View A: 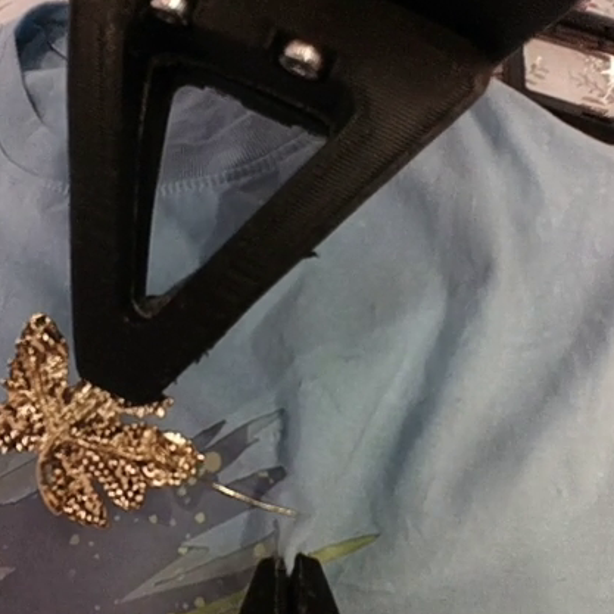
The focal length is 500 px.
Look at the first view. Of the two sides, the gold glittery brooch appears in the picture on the left.
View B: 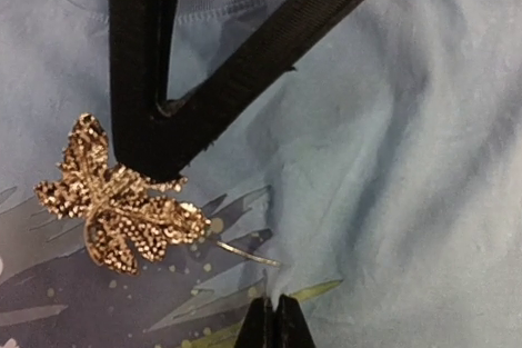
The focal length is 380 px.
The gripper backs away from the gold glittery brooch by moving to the right.
